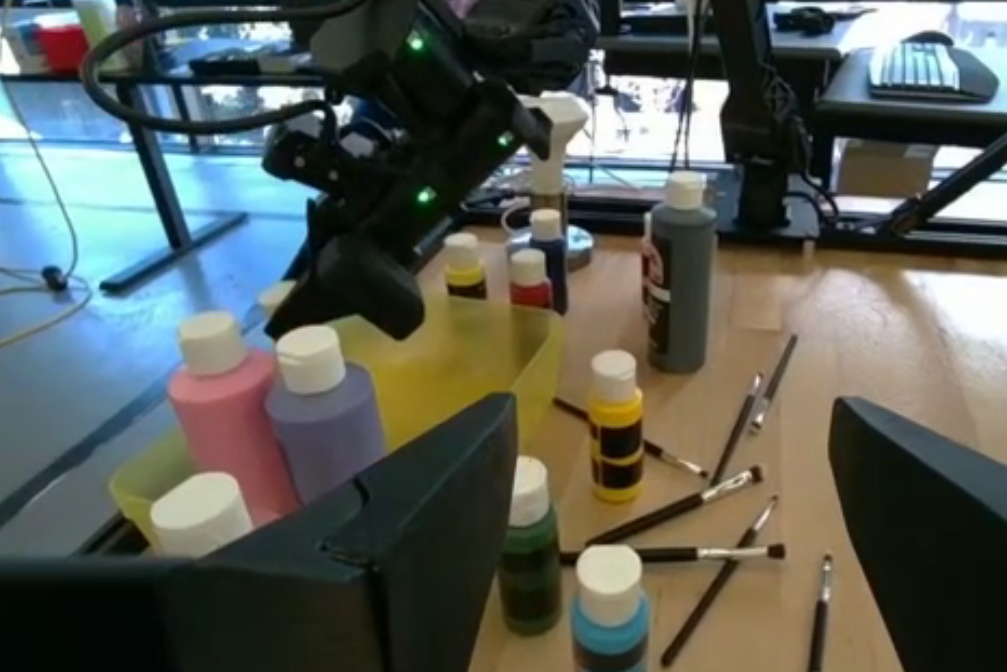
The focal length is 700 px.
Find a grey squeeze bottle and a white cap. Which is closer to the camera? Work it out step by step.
Grey squeeze bottle: at (679, 251), depth ≈ 53.0 cm
White cap: at (199, 515), depth ≈ 23.1 cm
Depths: 23.1 < 53.0
Answer: white cap
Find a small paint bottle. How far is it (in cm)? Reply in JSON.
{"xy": [530, 569], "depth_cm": 34.9}
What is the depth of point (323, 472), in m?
0.33
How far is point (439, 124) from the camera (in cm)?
41.1
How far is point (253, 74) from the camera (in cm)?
203.6
